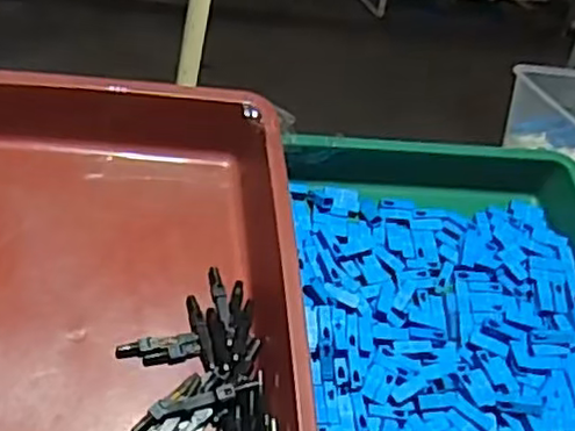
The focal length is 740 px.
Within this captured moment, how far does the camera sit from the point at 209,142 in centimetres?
55.3

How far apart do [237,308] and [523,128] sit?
0.379m

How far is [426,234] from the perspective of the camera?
561 mm

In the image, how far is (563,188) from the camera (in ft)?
1.939

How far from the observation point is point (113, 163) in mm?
543

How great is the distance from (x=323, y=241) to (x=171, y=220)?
0.108 metres

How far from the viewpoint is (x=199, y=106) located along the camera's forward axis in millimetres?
542

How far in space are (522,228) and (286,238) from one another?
198 millimetres

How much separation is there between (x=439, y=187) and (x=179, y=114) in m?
0.204

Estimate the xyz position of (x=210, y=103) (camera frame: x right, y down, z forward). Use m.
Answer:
(-0.057, -0.079, 0.539)

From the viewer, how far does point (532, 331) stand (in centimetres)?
52.7

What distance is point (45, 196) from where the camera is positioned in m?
0.509

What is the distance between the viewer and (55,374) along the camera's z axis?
0.433 m

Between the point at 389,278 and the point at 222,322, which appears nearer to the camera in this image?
the point at 222,322

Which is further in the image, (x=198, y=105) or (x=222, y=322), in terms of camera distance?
(x=198, y=105)

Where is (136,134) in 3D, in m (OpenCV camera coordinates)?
(-0.116, -0.062, 0.560)

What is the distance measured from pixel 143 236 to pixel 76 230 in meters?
0.047

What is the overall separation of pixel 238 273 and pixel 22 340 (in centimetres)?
15.1

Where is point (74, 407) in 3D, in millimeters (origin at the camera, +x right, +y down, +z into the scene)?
(-128, 115, 424)

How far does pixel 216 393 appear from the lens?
1.407 ft

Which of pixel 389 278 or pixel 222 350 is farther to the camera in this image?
pixel 389 278
